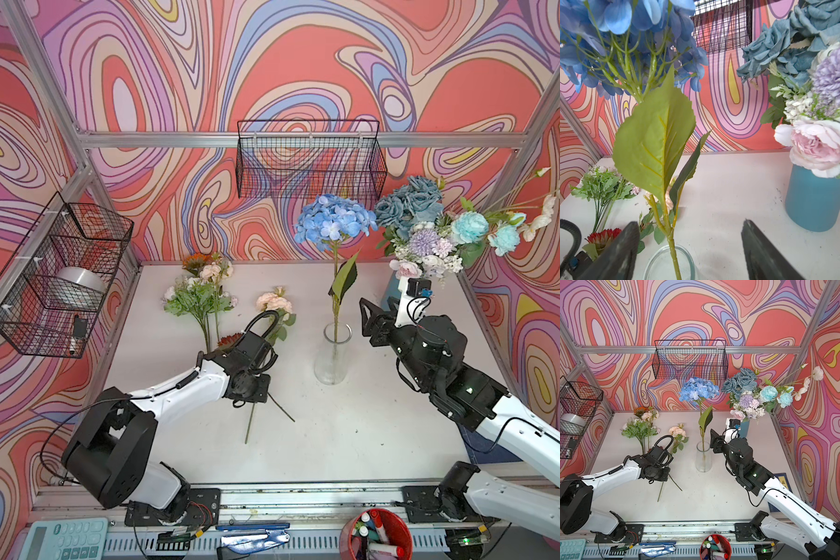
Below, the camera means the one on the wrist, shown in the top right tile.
Query: hmm, the blue vase located at (815, 198)... left of my hand or right?
Result: right
Query: How much farther forward along the approach axis is the blue vase located at (815, 198) than the fingertips in m?
Result: 0.154
